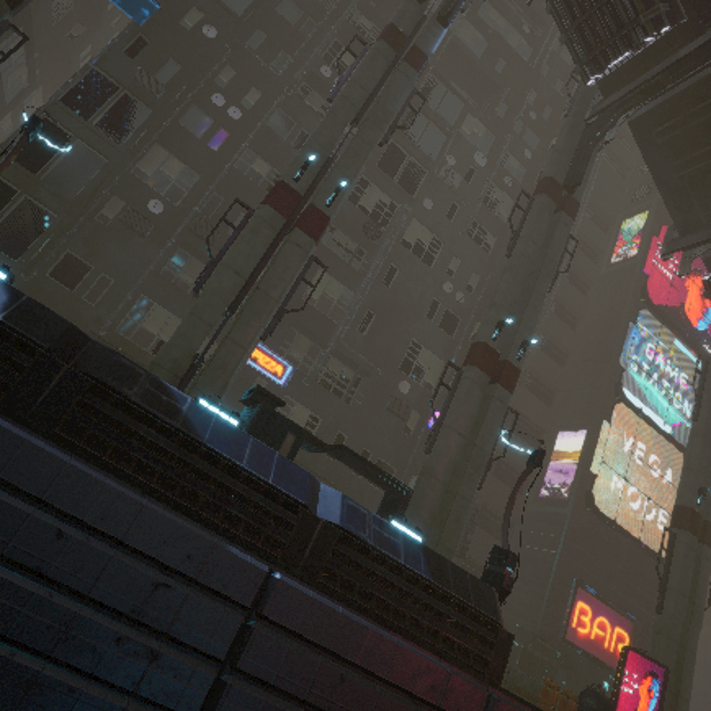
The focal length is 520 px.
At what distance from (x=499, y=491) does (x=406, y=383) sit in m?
9.58

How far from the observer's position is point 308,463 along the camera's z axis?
22763 millimetres

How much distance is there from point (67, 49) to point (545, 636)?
41.2m

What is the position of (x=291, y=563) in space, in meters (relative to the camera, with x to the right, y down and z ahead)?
(-1.34, 4.26, 10.78)

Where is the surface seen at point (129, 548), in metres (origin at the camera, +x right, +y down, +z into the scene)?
(-3.93, 3.34, 8.91)

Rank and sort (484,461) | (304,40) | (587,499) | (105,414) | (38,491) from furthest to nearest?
(587,499) → (304,40) → (484,461) → (105,414) → (38,491)

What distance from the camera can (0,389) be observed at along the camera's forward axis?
8907 millimetres

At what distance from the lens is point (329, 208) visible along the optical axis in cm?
1733

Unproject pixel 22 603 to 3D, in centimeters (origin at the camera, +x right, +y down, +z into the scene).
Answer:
(-525, 390, 798)

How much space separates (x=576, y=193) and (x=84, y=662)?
24.4 meters

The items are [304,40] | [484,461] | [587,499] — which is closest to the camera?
[484,461]

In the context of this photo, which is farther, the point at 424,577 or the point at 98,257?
the point at 98,257

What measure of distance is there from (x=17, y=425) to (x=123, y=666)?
440 cm

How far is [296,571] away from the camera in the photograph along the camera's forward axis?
1081cm

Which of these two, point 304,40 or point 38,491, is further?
point 304,40

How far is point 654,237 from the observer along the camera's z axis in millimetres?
36837

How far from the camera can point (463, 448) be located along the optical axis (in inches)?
721

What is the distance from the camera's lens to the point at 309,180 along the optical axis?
17.1m

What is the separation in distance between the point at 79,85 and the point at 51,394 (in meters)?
15.9

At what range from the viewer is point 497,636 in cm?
1299

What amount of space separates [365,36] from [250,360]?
1985 centimetres

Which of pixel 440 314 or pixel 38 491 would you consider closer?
pixel 38 491

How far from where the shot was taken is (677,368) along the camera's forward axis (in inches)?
1388
